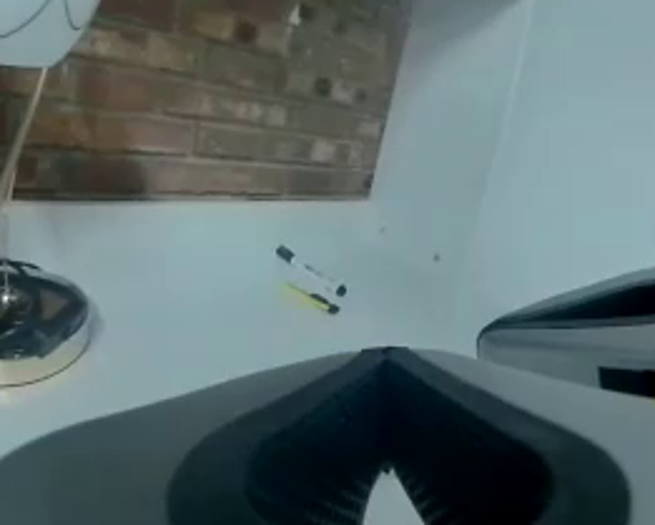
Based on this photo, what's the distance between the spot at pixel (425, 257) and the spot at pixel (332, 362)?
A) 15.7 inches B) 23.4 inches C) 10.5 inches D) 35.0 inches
B
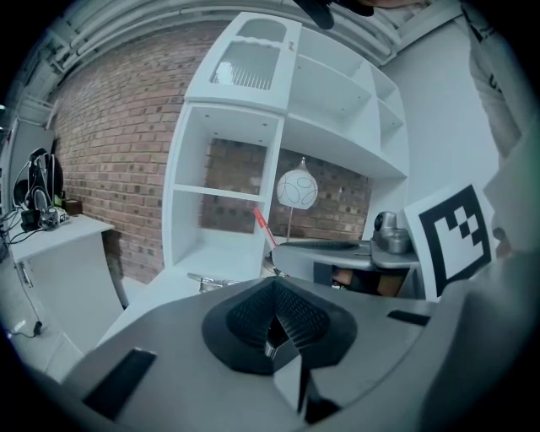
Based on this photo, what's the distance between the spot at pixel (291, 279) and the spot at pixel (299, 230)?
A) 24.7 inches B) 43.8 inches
A
